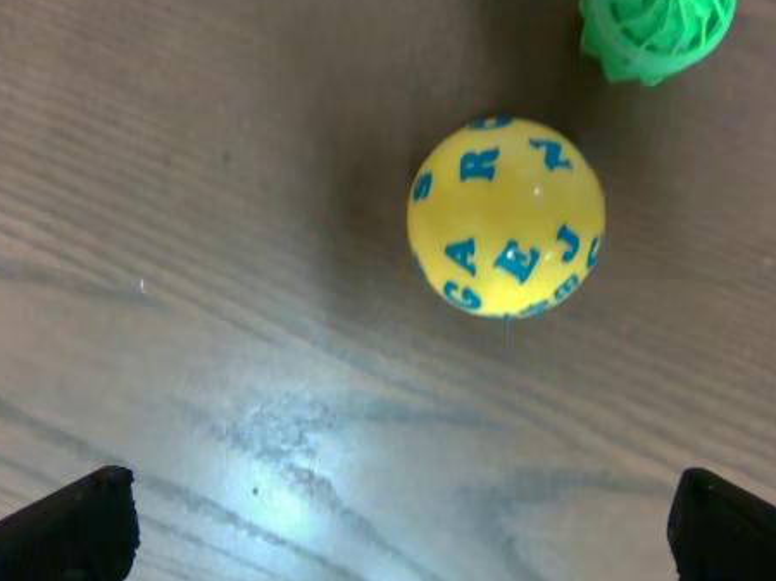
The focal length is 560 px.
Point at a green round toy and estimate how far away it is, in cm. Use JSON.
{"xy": [654, 30], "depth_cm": 19.6}
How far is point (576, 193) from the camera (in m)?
0.166
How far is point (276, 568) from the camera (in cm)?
23.2
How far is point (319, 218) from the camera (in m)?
0.224
